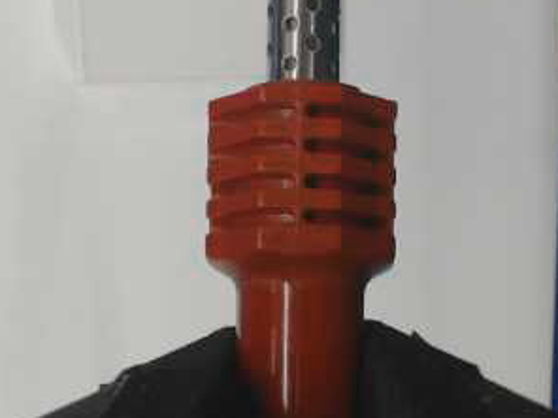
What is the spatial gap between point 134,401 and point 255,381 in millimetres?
38

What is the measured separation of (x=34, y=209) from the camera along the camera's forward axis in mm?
305

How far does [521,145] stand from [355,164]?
0.193 meters

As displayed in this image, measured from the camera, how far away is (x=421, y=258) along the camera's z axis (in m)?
0.331

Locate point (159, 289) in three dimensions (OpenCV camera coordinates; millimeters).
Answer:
(-31, 21, 315)

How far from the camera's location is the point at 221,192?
155 mm

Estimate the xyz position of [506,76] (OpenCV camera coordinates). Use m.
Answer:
(0.061, -0.035, 0.330)

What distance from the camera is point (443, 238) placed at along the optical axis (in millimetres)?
332

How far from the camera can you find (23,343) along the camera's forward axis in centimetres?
30.9

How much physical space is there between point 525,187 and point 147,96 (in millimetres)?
106

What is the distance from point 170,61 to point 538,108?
0.332 ft

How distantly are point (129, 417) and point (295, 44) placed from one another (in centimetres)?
6.3

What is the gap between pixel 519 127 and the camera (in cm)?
33.2

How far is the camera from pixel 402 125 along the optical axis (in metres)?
0.325

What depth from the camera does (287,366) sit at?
14.8cm

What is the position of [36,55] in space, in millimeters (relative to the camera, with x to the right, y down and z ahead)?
(-58, -37, 300)

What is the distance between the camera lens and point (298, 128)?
14.7 centimetres

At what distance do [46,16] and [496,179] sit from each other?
12.6 centimetres
